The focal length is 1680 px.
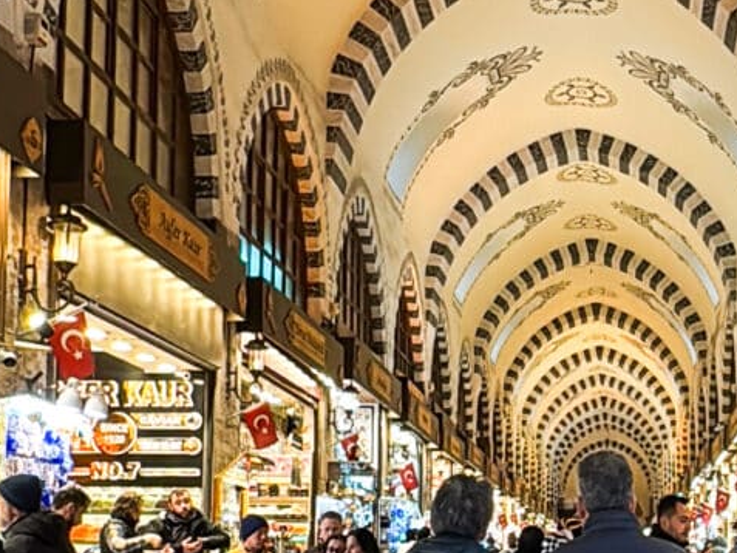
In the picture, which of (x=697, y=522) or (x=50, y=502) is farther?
(x=697, y=522)

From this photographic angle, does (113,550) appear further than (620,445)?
No

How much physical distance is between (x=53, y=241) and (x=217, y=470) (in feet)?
11.0

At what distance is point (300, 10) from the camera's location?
1253 centimetres

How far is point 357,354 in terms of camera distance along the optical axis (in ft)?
49.3

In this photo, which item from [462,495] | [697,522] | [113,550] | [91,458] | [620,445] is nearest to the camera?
[462,495]

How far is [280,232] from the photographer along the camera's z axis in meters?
13.0

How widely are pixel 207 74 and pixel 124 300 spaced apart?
87.3 inches

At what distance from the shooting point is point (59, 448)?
7568mm

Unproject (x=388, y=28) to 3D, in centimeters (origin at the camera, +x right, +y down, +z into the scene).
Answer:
(16, -198, 1354)

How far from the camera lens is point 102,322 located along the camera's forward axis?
842cm

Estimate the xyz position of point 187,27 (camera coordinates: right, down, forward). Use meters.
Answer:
(-1.04, -1.45, 9.94)

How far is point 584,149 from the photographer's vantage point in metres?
19.8

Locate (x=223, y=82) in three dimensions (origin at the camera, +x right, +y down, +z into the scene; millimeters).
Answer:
(-894, -1202, 10587)

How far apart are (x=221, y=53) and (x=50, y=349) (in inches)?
149

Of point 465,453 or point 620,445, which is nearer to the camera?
point 465,453

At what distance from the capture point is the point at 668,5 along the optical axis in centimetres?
1448

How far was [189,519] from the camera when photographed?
29.9 ft

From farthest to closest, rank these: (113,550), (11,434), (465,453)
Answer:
(465,453), (113,550), (11,434)

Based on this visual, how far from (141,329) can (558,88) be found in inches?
387

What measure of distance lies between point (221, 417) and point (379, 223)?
6.56m

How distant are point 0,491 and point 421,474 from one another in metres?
15.9

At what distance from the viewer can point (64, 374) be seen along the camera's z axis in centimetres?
723
